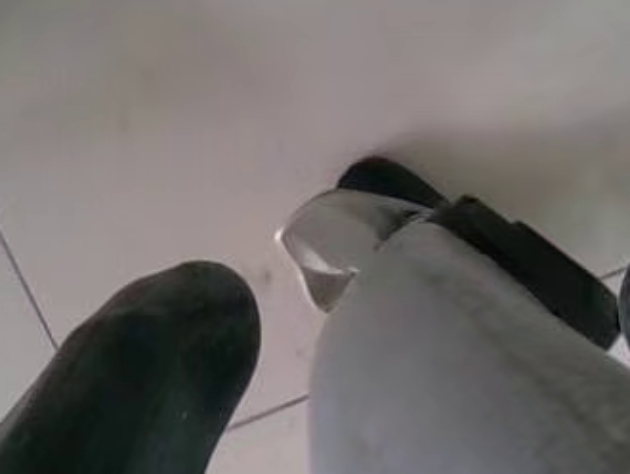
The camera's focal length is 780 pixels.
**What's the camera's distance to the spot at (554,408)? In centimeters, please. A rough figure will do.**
12 centimeters

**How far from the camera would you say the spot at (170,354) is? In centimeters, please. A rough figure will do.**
8 centimeters

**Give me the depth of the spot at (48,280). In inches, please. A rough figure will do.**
28 inches

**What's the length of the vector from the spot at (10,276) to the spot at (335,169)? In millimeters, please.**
304 millimeters

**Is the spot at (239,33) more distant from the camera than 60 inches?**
no

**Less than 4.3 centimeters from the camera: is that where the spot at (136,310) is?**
no

